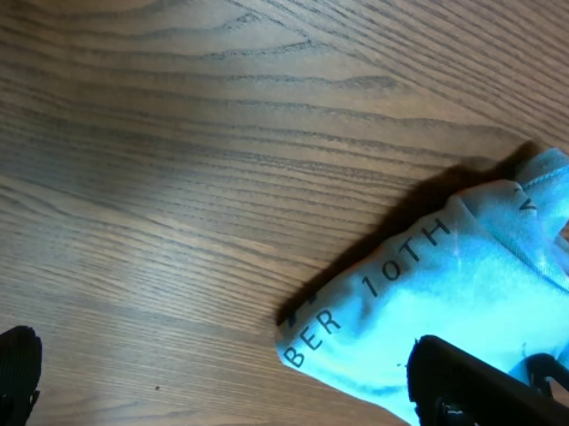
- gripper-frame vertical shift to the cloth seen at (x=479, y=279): 0.07 meters down
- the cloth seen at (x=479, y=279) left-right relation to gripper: right
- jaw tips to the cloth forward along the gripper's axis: 0.12 meters
